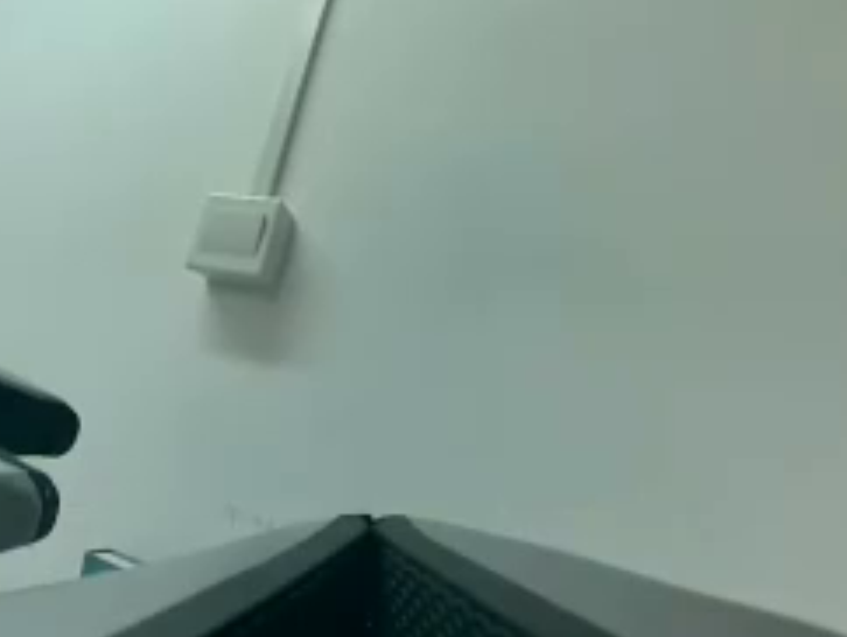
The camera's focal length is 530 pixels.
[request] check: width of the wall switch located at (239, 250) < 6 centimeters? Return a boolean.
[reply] false
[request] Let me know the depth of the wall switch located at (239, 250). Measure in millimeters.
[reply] 503
